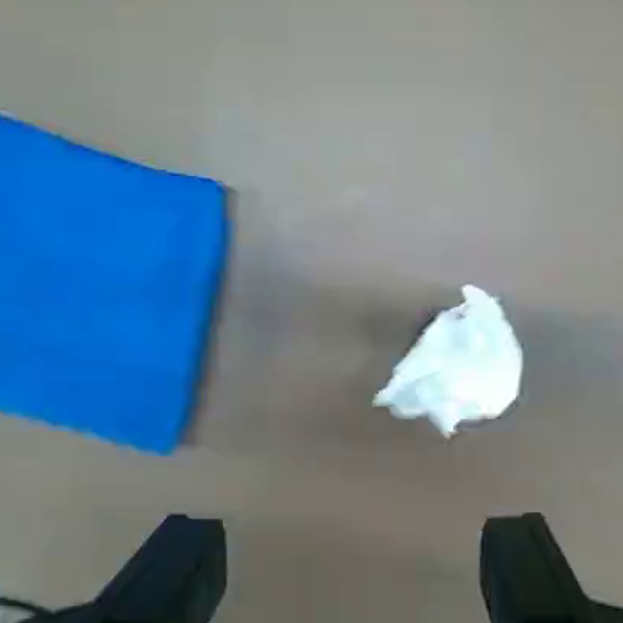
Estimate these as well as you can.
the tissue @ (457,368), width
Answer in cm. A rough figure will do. 7 cm
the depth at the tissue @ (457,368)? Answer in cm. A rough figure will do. 40 cm
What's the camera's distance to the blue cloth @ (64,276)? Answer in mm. 378 mm
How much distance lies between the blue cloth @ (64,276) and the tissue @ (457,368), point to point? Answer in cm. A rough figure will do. 26 cm
